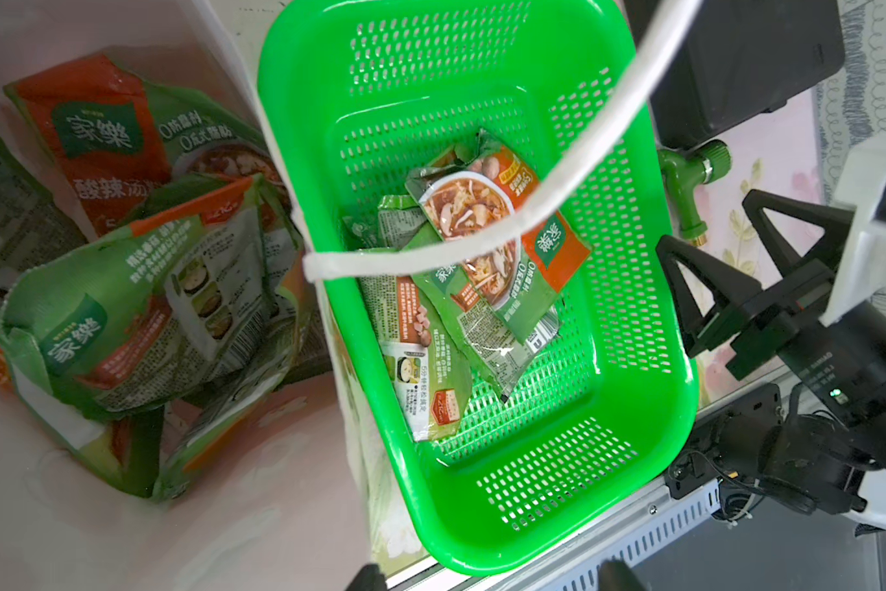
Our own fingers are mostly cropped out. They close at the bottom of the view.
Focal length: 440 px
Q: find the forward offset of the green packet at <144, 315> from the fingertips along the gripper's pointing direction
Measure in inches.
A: It's 5.1 inches.
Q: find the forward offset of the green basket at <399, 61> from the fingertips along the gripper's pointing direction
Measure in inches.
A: It's 11.8 inches.
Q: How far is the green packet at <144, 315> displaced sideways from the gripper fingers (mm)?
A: Should be 166 millimeters left.
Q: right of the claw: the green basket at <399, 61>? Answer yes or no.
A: no
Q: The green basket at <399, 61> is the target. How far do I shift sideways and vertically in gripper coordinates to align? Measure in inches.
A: Move 2.6 inches left and 4.4 inches up.
